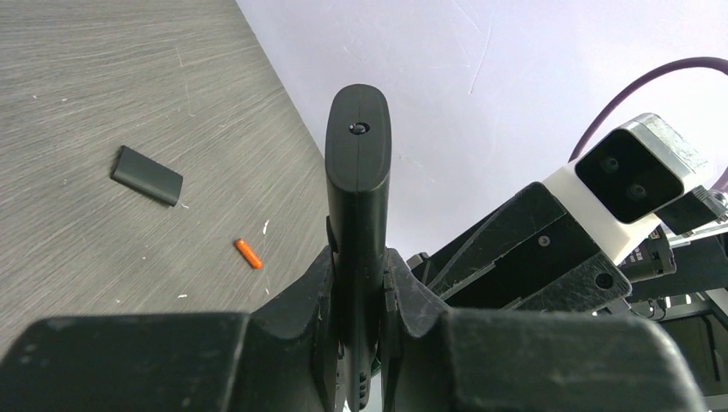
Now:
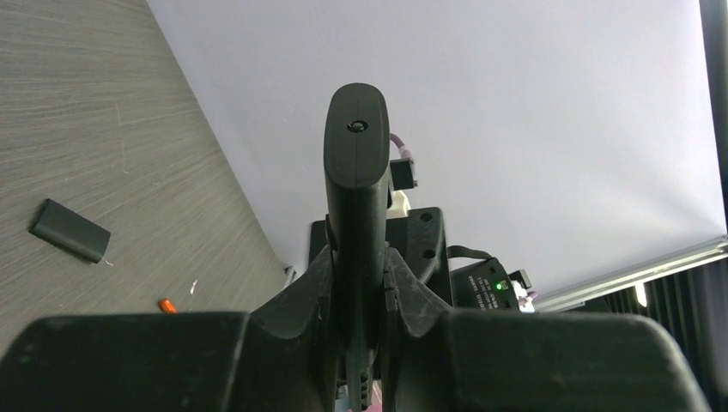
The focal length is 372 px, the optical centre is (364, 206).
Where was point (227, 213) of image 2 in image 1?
[293, 152]
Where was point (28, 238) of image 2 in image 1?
[111, 183]
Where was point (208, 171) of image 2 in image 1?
[271, 110]
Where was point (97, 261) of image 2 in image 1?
[174, 204]
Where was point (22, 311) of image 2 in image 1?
[115, 251]
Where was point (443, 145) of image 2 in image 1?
[525, 65]
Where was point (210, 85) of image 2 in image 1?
[267, 17]
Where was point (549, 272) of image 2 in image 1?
hidden
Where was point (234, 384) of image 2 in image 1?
on the gripper
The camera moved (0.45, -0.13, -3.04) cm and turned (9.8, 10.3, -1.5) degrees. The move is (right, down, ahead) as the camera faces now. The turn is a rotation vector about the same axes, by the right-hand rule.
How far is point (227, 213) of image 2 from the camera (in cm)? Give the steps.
Match in image 1: (293, 152)
Lens distortion: small
With the camera's turn undone = (293, 152) rotated by (-9.8, -10.3, 1.5) degrees = (222, 212)
Disparity in x = 222 − 227 = -5 px, too small to triangulate
Estimated depth ≈ 65.2 cm
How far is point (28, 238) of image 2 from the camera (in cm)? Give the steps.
Match in image 1: (111, 183)
Lens distortion: small
With the camera's turn undone = (111, 183) rotated by (-9.8, -10.3, 1.5) degrees = (-3, 240)
Disparity in x = -3 − 28 = -31 px
Pixels from centre = -3 − 364 = -367 px
Depth = (focal length × move right − pixels from centre × move ahead) / disparity = (372 × 0.45 − (-367) × (-3.04)) / (-31) = (167.4 − 1115.68) / (-31) = -948.28 / (-31) = 30.6 cm
